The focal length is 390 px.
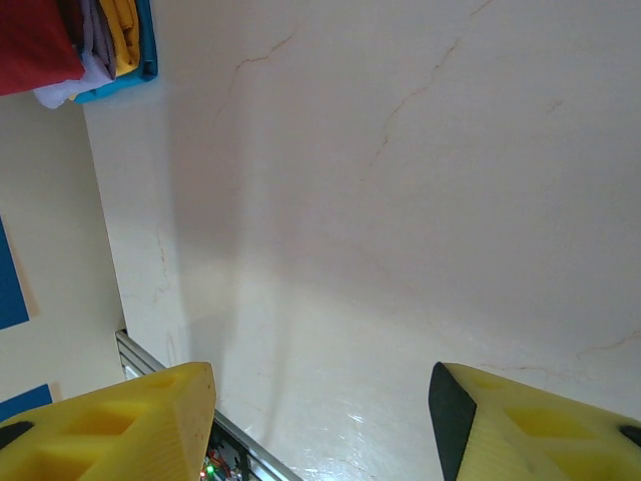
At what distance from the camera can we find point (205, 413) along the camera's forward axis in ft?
0.291

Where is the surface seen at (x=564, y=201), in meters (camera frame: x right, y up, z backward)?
(0.118, 0.019, -0.187)

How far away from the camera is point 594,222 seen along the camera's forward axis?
181 mm

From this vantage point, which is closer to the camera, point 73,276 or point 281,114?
point 281,114

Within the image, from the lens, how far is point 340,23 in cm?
25.0

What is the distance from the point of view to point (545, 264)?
0.200m

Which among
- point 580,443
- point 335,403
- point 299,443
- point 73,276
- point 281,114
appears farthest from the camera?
point 73,276

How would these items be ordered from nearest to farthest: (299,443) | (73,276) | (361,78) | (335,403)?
(361,78) < (335,403) < (299,443) < (73,276)

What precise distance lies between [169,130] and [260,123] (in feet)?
0.525

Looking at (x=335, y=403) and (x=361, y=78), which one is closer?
(x=361, y=78)

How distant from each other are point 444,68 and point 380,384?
223 mm

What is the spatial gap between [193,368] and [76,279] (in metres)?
0.728

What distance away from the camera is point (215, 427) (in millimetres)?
525

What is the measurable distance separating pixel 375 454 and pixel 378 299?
14.3 centimetres

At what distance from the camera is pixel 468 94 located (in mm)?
206

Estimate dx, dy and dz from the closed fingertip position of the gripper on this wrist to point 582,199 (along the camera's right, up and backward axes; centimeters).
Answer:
(12.2, 5.3, -8.8)

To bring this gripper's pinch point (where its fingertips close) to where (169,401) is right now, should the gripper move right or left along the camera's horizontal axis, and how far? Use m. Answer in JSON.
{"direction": "left", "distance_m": 0.028}

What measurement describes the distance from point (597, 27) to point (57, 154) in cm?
72.2

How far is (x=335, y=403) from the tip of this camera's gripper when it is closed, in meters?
0.274

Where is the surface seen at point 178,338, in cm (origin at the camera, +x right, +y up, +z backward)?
(-19.8, -13.8, -55.5)

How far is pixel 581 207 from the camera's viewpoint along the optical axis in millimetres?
183

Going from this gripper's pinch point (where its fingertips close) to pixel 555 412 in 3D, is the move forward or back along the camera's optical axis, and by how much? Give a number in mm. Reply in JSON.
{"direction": "back", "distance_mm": 25}

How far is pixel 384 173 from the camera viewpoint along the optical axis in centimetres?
25.4

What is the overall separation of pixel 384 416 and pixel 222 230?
0.232 m

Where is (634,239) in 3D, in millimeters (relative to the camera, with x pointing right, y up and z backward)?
(139, 0, -172)

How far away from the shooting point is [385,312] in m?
0.281
